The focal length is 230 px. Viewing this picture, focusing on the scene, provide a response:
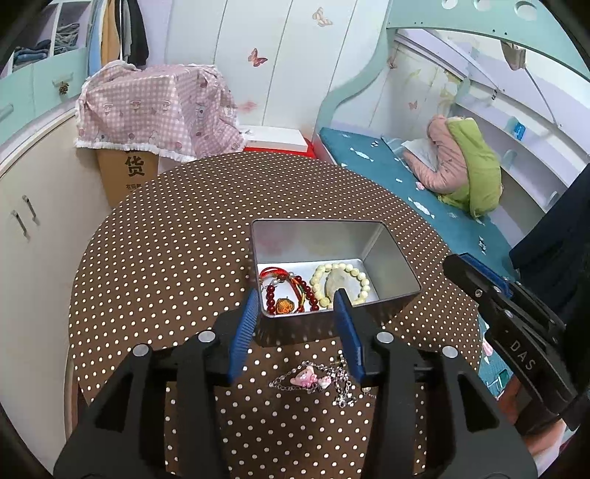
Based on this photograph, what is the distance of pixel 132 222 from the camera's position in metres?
0.25

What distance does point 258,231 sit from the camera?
0.20 meters

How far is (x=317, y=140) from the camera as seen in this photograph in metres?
1.48

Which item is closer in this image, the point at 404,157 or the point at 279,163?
the point at 279,163

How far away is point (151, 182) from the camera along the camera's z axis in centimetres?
31.2

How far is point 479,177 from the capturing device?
0.94 meters

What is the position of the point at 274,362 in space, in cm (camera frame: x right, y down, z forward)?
(-1.8, 10.9, 17.7)

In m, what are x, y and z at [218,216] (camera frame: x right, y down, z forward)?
(-0.103, -0.029, 0.290)

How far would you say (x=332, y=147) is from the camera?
1.29m

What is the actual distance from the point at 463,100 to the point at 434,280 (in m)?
1.98

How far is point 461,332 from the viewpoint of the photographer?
224 millimetres

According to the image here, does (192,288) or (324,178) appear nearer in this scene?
(192,288)

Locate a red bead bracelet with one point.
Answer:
(291, 291)

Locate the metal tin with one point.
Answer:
(384,258)

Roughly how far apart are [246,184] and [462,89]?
6.900ft

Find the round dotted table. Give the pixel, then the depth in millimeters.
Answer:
(166, 258), 225 millimeters

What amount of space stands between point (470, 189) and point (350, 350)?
1.39 m

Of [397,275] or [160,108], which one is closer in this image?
[397,275]

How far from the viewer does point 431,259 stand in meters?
0.31

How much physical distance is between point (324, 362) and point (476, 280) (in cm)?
14.6

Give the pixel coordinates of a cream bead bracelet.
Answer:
[339, 282]
